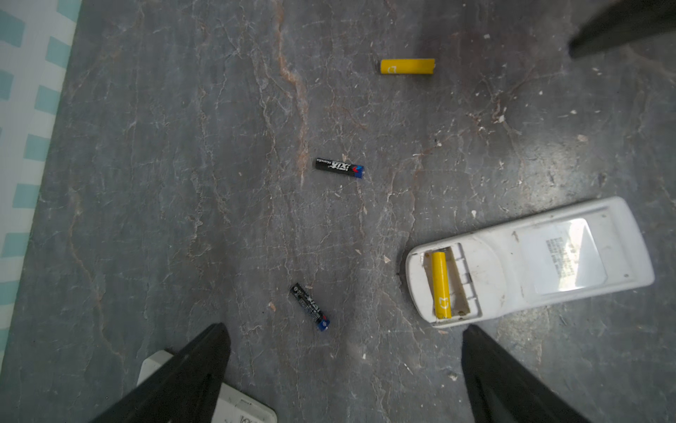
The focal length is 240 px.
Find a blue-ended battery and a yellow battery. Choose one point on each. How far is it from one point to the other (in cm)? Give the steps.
Blue-ended battery: pixel (299, 293), depth ≈ 20.3 cm
Yellow battery: pixel (421, 66), depth ≈ 19.3 cm
Gap across the image ≈ 20.3 cm
Depth gap = 20.3 - 19.3 = 1.0 cm
Distance = sqrt(gap across the image^2 + depth gap^2) = sqrt(20.3^2 + 1.0^2) = 20.3 cm
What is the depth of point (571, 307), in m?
0.170
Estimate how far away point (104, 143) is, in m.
0.272
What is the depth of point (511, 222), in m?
0.168
